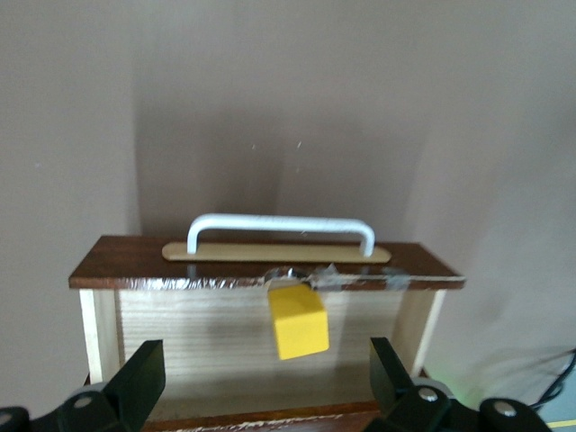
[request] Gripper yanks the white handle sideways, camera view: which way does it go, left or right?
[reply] right
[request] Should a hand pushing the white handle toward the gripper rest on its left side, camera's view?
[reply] yes
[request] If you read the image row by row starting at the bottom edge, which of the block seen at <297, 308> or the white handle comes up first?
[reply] the block
